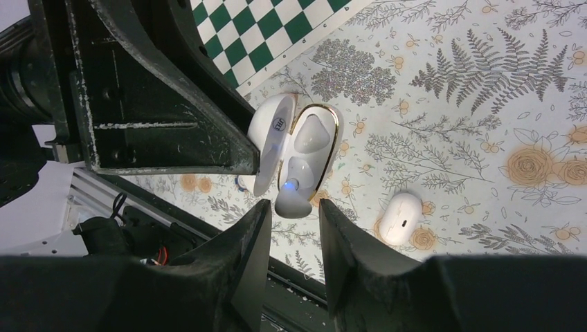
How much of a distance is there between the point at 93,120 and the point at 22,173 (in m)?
0.128

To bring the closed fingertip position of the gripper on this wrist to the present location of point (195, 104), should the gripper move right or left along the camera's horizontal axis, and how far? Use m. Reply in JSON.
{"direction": "left", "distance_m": 0.045}

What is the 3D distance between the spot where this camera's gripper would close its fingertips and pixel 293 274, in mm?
335

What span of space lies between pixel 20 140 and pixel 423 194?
0.395 m

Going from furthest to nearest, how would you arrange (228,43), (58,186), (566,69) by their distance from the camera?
(58,186) → (228,43) → (566,69)

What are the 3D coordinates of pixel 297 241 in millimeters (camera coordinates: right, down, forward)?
(2, 108, 449)

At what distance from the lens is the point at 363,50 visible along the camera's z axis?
409mm

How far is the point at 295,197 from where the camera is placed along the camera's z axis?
0.146 meters

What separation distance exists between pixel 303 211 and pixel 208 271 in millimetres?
88

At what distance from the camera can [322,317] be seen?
16.94 inches

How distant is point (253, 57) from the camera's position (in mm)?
485

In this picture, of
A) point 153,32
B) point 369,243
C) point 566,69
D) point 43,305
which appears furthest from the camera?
point 566,69

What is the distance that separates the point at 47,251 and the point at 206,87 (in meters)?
0.392

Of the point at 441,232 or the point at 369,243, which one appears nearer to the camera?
the point at 369,243

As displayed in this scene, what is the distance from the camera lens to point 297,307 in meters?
0.447

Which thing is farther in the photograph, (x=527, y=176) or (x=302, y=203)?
(x=527, y=176)

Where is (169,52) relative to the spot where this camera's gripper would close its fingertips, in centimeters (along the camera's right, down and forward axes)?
(-7.0, -8.4, 1.8)

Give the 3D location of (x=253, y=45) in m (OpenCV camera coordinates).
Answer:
(-0.069, -0.202, 0.486)

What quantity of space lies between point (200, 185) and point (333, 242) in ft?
1.541

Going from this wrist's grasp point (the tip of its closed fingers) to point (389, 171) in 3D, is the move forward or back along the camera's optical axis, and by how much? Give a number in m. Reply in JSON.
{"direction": "forward", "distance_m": 0.243}

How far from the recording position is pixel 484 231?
0.345 meters

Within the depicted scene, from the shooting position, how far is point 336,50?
16.77 inches

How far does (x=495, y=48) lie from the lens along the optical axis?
34.3 centimetres

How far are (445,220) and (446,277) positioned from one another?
37.3 centimetres

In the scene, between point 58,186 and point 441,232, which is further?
point 58,186

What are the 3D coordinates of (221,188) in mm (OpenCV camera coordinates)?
(-128, 33, 512)

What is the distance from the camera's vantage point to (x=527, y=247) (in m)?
0.328
